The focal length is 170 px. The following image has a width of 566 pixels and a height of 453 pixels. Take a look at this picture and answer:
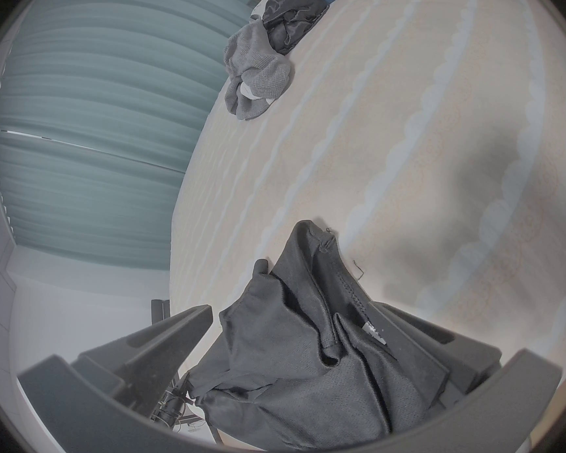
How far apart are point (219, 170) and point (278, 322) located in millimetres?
381

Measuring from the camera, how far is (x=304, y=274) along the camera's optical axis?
134mm

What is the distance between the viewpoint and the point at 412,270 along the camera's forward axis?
0.088m

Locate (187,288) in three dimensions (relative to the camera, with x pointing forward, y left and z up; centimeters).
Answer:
(51.3, 32.5, -21.0)

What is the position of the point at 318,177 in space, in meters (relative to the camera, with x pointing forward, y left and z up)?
(0.157, -0.035, 0.047)

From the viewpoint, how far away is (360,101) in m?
0.128

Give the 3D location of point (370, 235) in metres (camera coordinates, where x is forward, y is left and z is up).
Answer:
(0.113, -0.063, -0.007)

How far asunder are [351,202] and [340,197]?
0.040 feet

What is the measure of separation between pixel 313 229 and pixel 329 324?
75 mm

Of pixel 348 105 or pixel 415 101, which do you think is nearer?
pixel 415 101

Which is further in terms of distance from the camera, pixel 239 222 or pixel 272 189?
pixel 239 222

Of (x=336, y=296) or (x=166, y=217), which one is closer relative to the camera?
(x=336, y=296)

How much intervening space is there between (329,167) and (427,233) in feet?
0.326

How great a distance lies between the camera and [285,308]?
142 millimetres

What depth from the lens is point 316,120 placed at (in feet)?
0.555

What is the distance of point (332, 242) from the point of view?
5.24 inches

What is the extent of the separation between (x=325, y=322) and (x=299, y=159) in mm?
161

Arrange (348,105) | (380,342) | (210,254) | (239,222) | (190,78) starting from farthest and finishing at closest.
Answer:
(190,78) > (210,254) > (239,222) > (348,105) > (380,342)

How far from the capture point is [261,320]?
0.172 metres

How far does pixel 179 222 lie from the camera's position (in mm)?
889

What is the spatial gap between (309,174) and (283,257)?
8.7 cm

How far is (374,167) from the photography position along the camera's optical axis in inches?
4.55

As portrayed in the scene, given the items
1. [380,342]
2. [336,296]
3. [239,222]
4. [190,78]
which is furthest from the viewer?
[190,78]
